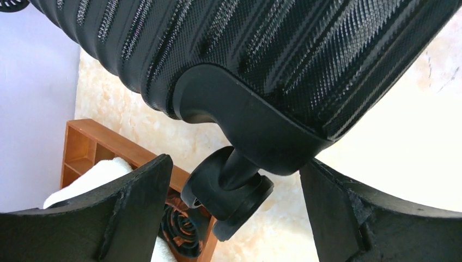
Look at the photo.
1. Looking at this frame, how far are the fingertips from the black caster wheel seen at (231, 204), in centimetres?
Roughly 2.7 centimetres
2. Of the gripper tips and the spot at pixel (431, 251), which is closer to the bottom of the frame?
The spot at pixel (431, 251)
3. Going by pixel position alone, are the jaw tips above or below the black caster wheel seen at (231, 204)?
Above
